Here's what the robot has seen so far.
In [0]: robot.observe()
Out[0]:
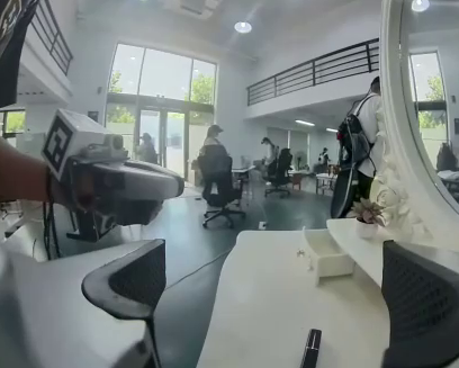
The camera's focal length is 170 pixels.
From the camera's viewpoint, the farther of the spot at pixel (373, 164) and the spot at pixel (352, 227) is the spot at pixel (373, 164).
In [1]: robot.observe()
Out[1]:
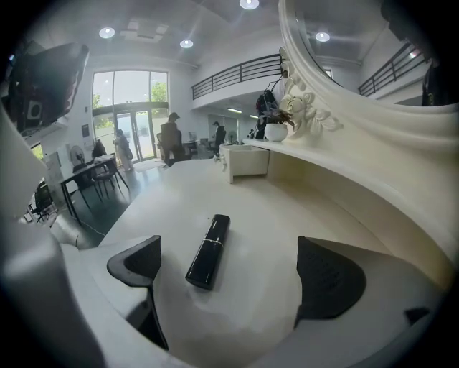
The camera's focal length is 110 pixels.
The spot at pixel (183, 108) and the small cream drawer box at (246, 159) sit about 5.87 m from each other.
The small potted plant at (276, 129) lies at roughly 0.24 m from the camera.
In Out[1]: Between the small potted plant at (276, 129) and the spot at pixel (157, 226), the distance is 0.30 m.
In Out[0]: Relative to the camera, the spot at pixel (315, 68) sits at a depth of 3.35 m.
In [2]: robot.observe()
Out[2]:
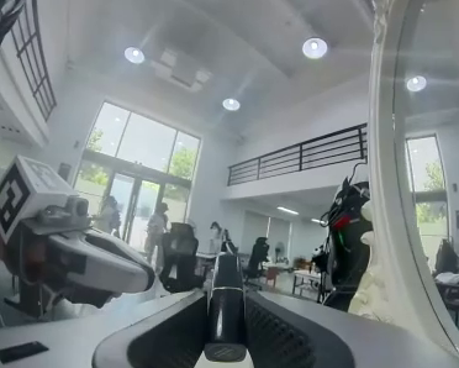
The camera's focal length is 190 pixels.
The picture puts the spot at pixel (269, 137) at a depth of 5.50 m.
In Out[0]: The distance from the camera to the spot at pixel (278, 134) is 5.91 m.
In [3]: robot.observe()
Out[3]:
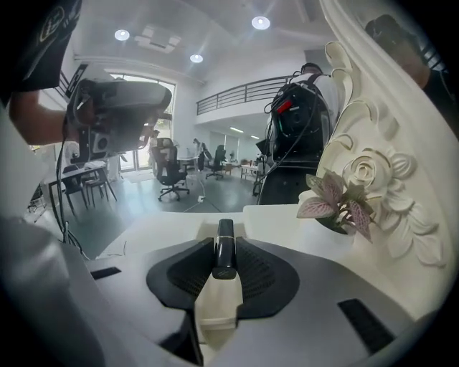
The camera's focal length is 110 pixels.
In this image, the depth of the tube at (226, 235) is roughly 0.11 m.
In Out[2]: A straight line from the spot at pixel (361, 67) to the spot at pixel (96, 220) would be 7.63 m long.
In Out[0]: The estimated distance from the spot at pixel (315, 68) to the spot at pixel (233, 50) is 3.20 m.
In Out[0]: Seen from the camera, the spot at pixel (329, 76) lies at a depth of 3.13 m.
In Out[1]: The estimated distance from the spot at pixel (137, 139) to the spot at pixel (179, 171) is 5.28 m.
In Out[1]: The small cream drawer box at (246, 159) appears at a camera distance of 0.24 m.
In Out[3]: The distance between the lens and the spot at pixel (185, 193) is 2.39 m.
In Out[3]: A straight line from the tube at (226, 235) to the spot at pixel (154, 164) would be 2.20 m long.
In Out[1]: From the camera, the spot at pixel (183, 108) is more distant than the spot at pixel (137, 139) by 0.76 m.
